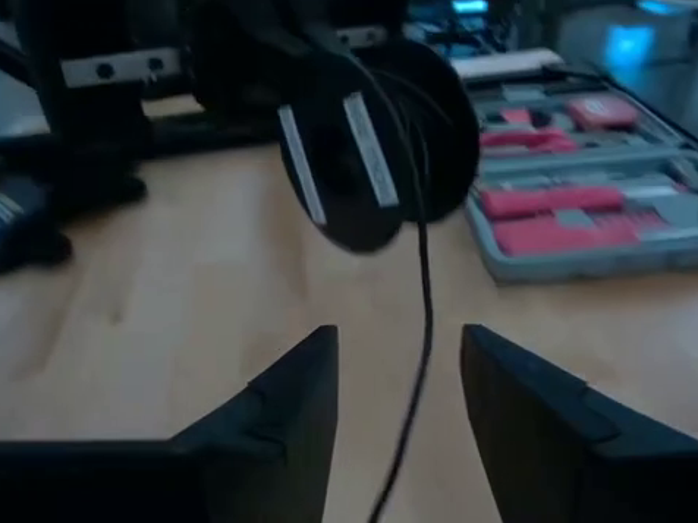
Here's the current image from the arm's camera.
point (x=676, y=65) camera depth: 255 cm
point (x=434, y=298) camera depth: 33 cm
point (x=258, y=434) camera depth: 6 cm
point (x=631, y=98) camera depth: 48 cm
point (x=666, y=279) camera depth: 32 cm
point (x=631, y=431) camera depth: 6 cm
